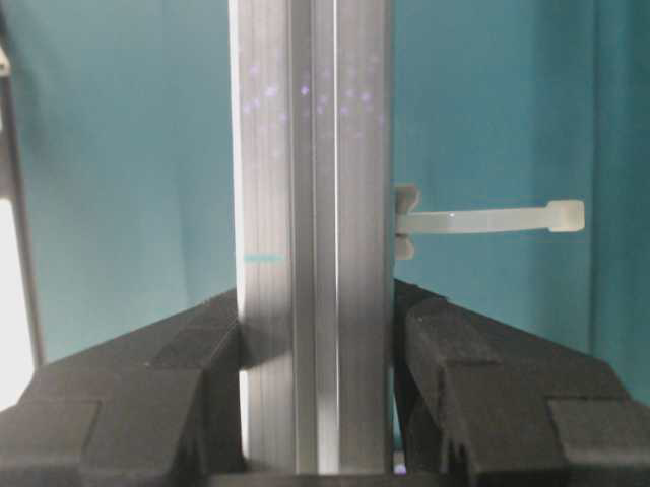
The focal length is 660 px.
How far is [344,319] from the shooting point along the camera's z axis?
114 mm

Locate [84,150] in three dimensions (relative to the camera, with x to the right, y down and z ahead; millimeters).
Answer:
(-186, -81, 519)

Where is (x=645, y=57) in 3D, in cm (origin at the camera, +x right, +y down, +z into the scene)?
(23.4, -14.1, 47.5)

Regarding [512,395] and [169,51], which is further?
[169,51]

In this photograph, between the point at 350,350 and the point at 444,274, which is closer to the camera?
the point at 350,350

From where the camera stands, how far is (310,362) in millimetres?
117

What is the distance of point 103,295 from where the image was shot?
0.541m

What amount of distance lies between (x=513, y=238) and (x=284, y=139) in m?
0.432

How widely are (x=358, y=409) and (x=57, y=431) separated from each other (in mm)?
58

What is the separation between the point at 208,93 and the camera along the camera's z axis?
0.503 m

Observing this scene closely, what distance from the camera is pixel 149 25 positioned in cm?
49.7

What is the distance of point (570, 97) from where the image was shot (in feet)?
1.591

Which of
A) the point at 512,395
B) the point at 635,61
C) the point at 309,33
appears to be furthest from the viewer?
the point at 635,61

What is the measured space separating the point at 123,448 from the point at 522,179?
47.0 centimetres

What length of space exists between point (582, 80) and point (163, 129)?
316 mm

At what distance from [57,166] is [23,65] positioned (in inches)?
3.19

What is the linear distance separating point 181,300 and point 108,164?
122 millimetres

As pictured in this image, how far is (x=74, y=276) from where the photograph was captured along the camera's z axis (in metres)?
0.541

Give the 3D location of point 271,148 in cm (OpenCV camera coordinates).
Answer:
(-0.8, -1.7, 11.0)

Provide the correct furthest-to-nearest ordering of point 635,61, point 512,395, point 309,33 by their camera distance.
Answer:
point 635,61 → point 309,33 → point 512,395

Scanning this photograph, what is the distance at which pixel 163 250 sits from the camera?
1.739 ft

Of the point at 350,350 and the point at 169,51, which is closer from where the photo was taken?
the point at 350,350

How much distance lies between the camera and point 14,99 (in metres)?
0.516
